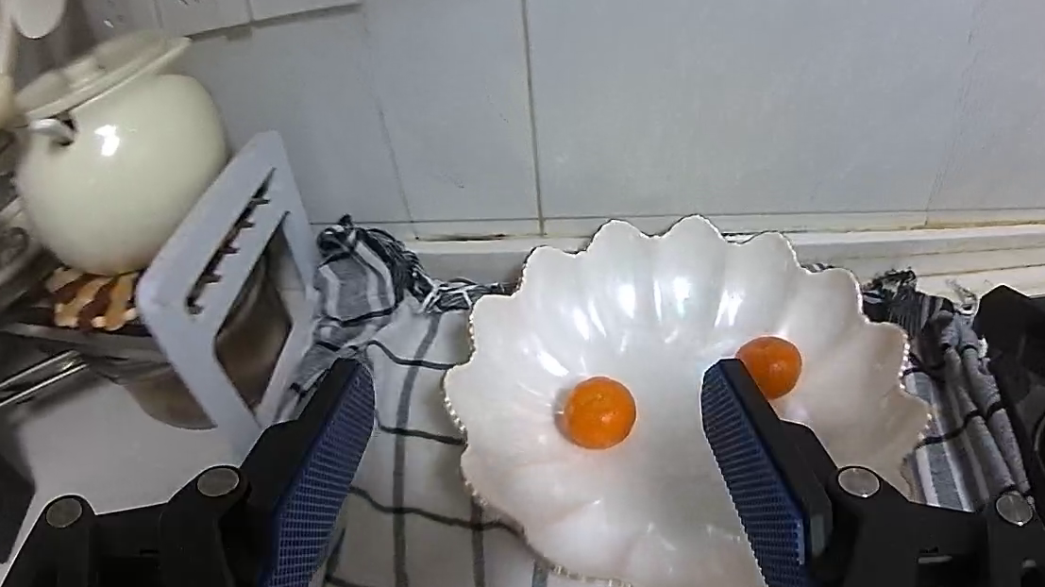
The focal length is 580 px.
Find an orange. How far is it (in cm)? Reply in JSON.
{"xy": [598, 416], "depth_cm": 32.6}
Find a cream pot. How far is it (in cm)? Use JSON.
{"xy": [121, 143], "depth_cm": 27.2}
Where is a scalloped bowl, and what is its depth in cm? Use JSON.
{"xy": [640, 310], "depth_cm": 41.4}
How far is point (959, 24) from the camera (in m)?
0.328
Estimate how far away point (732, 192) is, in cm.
43.0
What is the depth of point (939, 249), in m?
0.428
